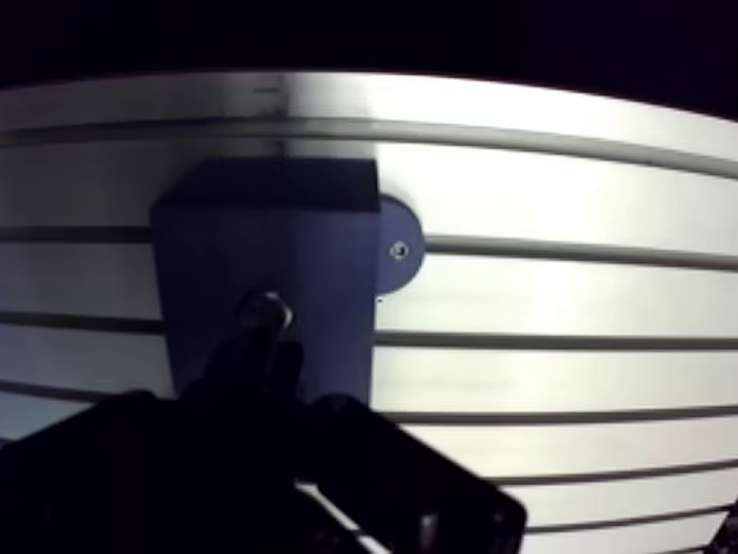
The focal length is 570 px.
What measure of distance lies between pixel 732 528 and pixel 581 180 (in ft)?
6.91

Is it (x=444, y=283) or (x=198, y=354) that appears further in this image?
(x=444, y=283)

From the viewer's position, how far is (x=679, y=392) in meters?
0.29

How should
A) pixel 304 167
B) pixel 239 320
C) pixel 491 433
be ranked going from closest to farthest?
pixel 239 320 → pixel 304 167 → pixel 491 433

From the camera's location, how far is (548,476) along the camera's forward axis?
321mm

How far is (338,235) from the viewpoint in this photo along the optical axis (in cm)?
17.5

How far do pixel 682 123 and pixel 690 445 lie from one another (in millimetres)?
208

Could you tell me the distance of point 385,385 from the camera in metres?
0.28

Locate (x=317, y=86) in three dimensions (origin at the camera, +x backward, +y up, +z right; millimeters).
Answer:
(-221, 78, -21)

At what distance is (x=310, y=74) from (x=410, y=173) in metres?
0.06

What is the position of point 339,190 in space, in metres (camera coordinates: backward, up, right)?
(-0.193, 0.030, -0.010)

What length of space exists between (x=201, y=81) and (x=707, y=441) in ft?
1.17

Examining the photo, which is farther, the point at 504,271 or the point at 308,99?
the point at 504,271

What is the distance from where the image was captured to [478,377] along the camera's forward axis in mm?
283

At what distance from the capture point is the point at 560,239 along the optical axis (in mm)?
249

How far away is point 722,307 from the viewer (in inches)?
10.44

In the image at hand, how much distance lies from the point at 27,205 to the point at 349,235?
176 millimetres

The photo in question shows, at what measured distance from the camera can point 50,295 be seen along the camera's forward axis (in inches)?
10.30

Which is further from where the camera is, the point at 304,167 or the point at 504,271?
the point at 504,271

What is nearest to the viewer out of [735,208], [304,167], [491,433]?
[304,167]

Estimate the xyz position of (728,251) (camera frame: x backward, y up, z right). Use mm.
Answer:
(-250, 15, 186)

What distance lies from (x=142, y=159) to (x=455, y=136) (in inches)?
5.42

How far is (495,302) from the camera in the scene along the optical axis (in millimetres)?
263
